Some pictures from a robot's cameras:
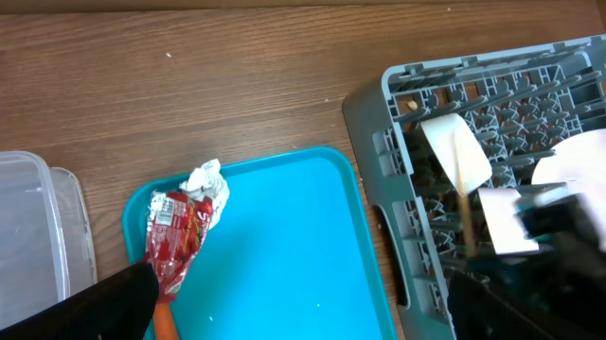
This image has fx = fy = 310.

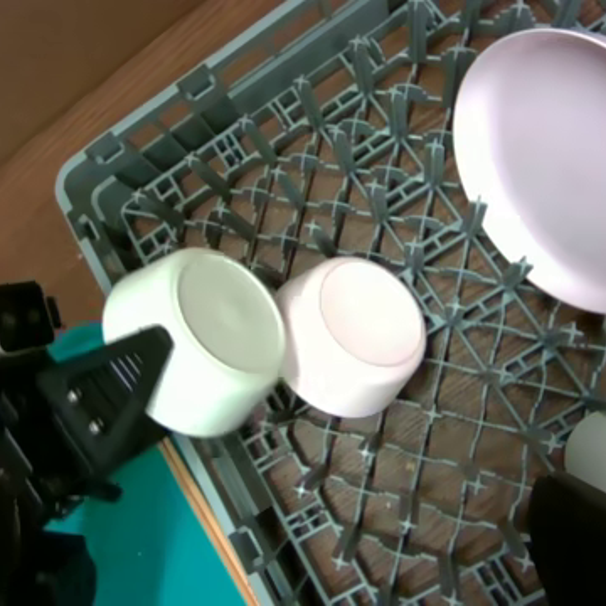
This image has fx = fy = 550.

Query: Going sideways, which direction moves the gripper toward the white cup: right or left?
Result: Left.
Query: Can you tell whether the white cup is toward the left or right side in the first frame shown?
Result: Right.
